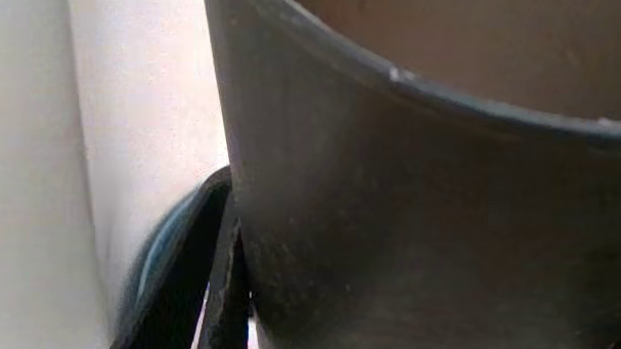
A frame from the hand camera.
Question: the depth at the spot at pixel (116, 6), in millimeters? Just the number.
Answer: 120

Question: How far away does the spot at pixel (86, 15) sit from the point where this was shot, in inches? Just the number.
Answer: 4

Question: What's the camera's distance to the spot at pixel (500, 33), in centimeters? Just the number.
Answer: 16

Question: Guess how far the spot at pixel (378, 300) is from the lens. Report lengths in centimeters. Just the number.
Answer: 10

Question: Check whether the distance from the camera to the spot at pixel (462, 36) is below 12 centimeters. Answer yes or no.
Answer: No.

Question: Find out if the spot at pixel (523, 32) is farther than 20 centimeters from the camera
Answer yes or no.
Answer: No.

